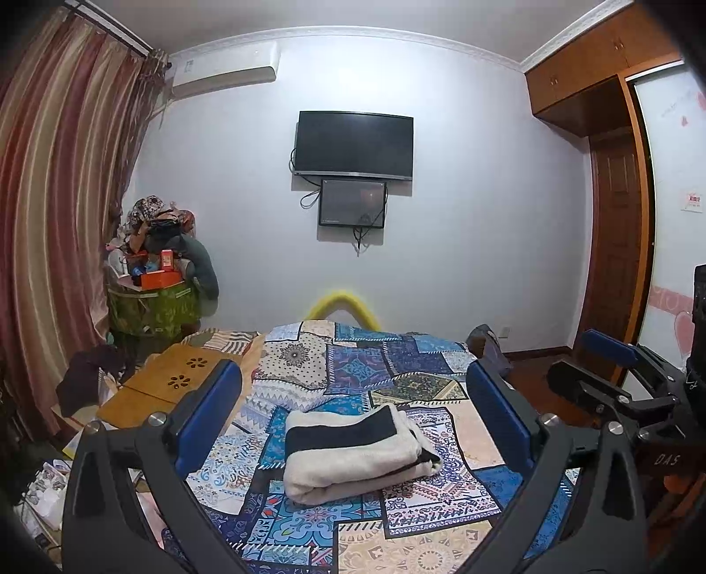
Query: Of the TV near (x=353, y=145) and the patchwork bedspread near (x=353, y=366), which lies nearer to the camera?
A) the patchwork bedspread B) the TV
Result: A
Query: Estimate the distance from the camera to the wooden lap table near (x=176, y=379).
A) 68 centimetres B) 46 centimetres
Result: A
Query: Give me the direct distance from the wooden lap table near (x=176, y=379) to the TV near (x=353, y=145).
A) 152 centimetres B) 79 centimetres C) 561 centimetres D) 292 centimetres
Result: A
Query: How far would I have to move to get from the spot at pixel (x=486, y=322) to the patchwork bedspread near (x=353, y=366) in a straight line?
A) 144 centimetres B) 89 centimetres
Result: A
